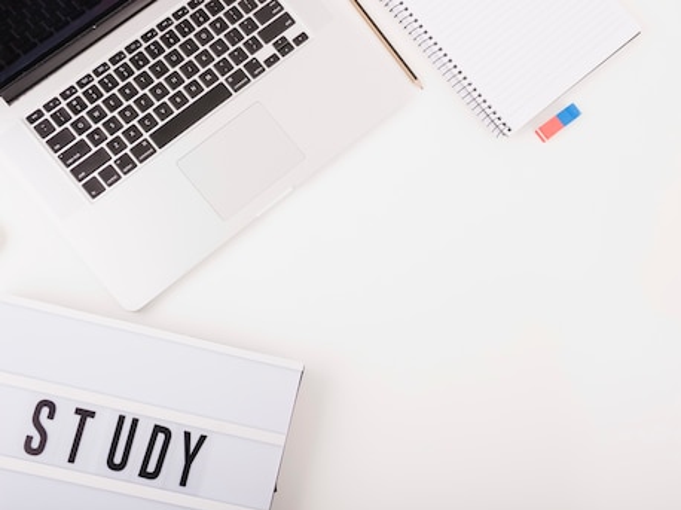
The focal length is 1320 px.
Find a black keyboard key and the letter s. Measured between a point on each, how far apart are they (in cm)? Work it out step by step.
Black keyboard key: pixel (191, 115), depth ~ 134.4 cm
Letter s: pixel (39, 428), depth ~ 126.1 cm
Gap in the image plane ~ 33.5 cm
Depth gap = 134.4 - 126.1 = 8.3 cm
Total distance = sqrt(gap in the image plane**2 + depth gap**2) = sqrt(33.5**2 + 8.3**2) = 34.5 cm
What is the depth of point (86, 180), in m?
1.31
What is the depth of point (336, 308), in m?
1.38
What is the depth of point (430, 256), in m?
1.40
